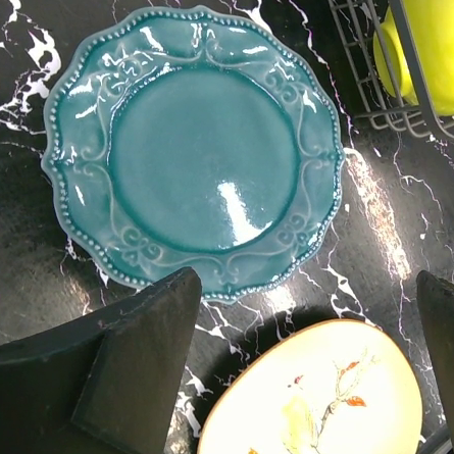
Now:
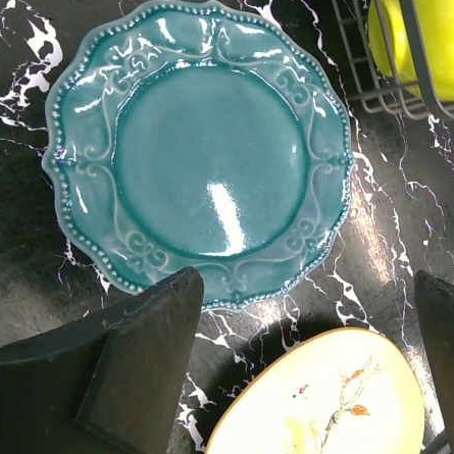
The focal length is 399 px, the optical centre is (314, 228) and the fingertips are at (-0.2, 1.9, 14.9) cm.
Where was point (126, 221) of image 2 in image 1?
[122, 217]
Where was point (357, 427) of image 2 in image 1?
[354, 418]
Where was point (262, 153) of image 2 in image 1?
[253, 150]
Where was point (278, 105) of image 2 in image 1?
[267, 104]
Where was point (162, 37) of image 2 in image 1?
[152, 43]
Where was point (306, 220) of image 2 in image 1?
[297, 215]
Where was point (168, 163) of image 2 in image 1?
[162, 162]
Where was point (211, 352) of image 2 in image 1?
[207, 342]
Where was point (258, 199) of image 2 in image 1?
[250, 195]
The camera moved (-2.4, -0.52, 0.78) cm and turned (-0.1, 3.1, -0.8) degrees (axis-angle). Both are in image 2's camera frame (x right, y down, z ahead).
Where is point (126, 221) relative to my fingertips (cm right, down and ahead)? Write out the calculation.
Match in image 1: (122, 217)
Lens distortion: small
Without the rotation = (122, 217) rotated by (0.1, -3.1, 0.8) degrees = (95, 213)
Shift in x = 95 - 126 = -31 px
Pixels from centre = 95 - 314 = -219 px
Depth = (focal length × move right - pixels from centre × move ahead) / shift = (399 × (-2.4) - (-219) × 0.78) / (-31) = (-957.6 - (-170.82)) / (-31) = -786.78 / (-31) = 25.4 cm
Right of the camera = (x - centre x) × depth / focal length = (126 - 314) × 25.4 / 399 = -12.0 cm
Down from the camera = (y - centre y) × depth / focal length = (221 - 228) × 25.4 / 399 = -0.4 cm
Offset = (right, down, depth) - fingertips = (-12.0, -0.4, 25.4) - (-0.2, 1.9, 14.9) = (-11.8, -2.3, 10.5) cm
Between the fingers? no
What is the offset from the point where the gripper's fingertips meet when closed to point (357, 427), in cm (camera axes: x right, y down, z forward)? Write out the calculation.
Match in image 1: (354, 418)
Lens distortion: small
Without the rotation = (354, 418) rotated by (0.1, -3.1, 0.8) degrees = (330, 417)
Shift in x = 330 - 357 = -27 px
Pixels from centre = 330 - 314 = 16 px
Depth = (focal length × move right - pixels from centre × move ahead) / shift = (399 × (-2.4) - 16 × 0.78) / (-27) = (-957.6 - 12.48) / (-27) = -970.08 / (-27) = 35.9 cm
Right of the camera ≈ 3.9 cm
Down from the camera ≈ 18.1 cm
Offset = (right, down, depth) - fingertips = (3.9, 18.1, 35.9) - (-0.2, 1.9, 14.9) = (4.1, 16.2, 21.0) cm
Between the fingers? no
